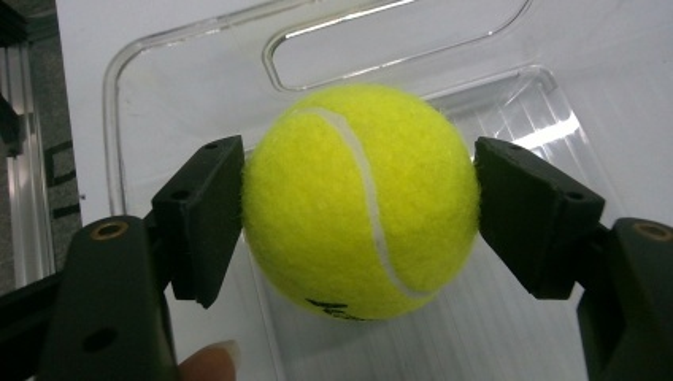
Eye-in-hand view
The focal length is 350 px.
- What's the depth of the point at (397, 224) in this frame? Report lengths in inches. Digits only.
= 2.6
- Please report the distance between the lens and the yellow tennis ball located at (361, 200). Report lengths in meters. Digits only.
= 0.064
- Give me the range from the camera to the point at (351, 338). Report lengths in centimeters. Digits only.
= 12.8
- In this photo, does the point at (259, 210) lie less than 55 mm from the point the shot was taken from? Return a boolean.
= False
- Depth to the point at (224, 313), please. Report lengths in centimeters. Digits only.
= 13.2
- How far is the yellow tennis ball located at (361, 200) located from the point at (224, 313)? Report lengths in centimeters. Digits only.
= 9.5
